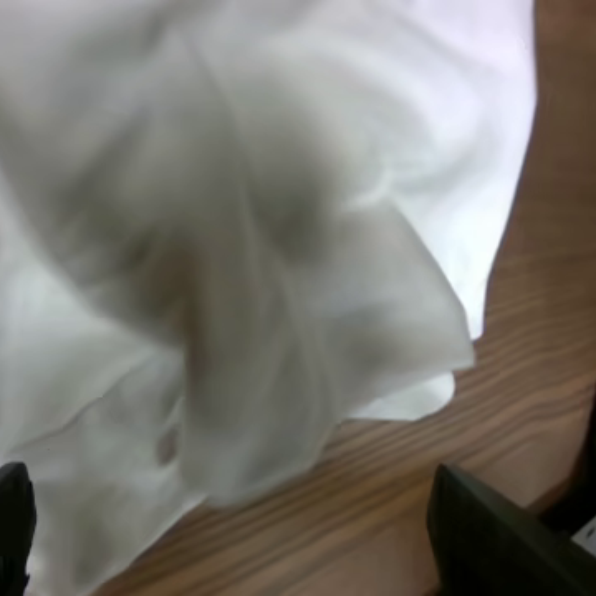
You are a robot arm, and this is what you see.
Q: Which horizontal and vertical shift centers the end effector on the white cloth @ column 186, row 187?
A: 1 centimetre left and 3 centimetres up
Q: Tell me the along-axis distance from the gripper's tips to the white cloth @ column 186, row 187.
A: 9 centimetres
